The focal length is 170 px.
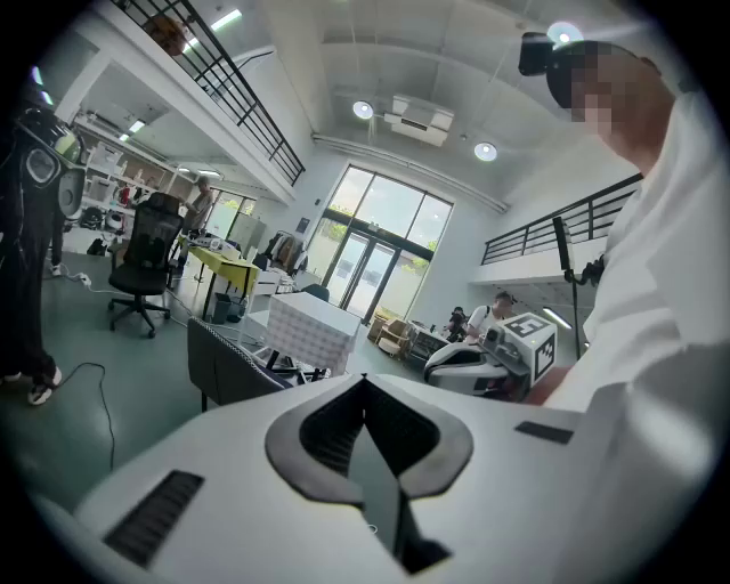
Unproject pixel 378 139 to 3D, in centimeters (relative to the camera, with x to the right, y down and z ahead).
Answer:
(38.8, -441.2, 403.9)

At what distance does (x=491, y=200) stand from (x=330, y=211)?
179.09 inches

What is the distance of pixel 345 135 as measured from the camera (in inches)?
160.89

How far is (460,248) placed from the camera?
4.271 meters

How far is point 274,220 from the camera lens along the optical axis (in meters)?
4.398

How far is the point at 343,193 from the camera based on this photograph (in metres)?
4.623

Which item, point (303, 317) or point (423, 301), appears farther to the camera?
point (423, 301)

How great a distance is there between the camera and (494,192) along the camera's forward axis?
3.820 m

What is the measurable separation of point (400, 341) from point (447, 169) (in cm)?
477.0

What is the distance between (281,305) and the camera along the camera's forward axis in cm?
116.4

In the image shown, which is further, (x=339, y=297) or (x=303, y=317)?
(x=339, y=297)

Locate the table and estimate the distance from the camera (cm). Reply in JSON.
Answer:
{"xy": [311, 330], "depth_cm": 117.7}

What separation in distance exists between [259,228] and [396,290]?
4.156 meters

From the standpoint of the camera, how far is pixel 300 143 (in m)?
3.917

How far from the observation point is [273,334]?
3.843 ft

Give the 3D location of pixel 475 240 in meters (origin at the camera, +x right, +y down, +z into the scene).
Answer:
(3.071, -1.430, 4.219)

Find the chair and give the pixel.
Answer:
(222,365)

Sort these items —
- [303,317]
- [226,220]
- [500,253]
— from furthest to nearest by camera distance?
[226,220]
[500,253]
[303,317]

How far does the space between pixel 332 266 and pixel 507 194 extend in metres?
5.241
